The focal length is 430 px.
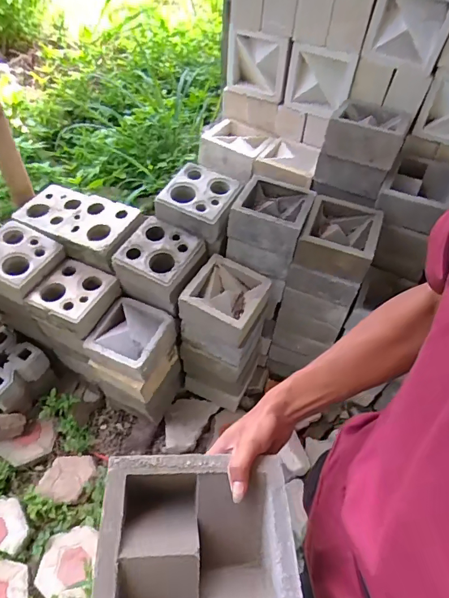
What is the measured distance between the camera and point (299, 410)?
1.728ft

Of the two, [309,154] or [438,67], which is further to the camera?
[309,154]

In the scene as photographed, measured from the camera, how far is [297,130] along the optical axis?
1.572 meters

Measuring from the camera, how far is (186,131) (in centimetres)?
267.5

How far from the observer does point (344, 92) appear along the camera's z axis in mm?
1454

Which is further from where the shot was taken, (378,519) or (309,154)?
(309,154)

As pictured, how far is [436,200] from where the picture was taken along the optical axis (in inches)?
48.61

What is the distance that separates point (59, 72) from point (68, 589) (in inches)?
97.03

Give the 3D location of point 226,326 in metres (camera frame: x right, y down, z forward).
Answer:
(0.005, 0.076, 1.179)

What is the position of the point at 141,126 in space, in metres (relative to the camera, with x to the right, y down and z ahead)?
(-0.436, -0.909, 2.239)

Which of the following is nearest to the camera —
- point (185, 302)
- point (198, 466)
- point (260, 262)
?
point (198, 466)

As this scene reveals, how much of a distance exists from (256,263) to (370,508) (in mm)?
1011

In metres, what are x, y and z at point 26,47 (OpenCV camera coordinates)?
(-1.113, -1.414, 2.388)

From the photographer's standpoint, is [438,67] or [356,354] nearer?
[356,354]

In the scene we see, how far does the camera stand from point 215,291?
1247mm

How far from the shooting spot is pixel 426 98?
4.283ft

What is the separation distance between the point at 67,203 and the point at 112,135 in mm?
912

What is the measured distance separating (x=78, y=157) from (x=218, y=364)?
1431 millimetres

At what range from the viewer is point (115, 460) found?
469 millimetres

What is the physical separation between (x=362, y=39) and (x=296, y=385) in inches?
50.06

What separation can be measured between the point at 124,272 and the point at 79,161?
3.884 ft

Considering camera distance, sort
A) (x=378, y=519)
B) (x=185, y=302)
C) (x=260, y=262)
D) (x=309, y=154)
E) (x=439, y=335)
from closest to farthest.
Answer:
1. (x=439, y=335)
2. (x=378, y=519)
3. (x=185, y=302)
4. (x=260, y=262)
5. (x=309, y=154)

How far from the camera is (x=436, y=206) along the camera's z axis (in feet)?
3.958
